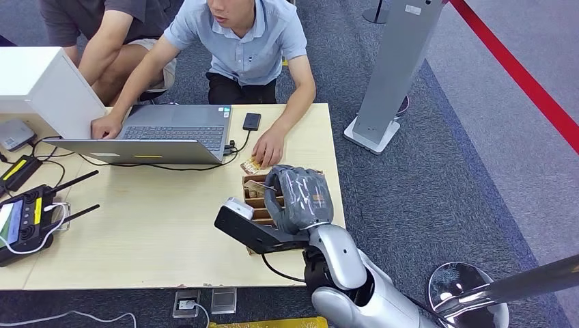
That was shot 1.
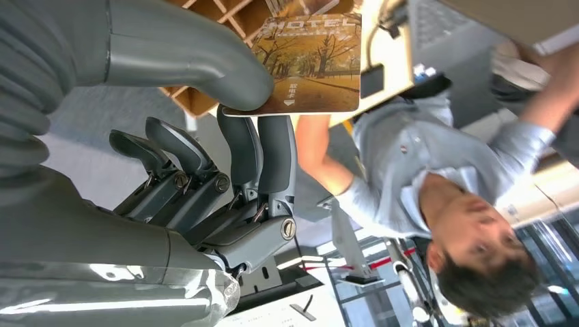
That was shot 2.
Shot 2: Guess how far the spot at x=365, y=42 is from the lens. ~44.6 centimetres
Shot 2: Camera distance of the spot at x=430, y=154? ~67.0 centimetres
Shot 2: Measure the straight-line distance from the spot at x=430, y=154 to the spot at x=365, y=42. ~33.8 centimetres
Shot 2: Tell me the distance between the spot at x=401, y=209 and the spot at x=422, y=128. ~18.8 centimetres
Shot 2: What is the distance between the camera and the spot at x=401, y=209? ~66.6 centimetres
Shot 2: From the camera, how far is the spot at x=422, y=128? ~68.7 centimetres
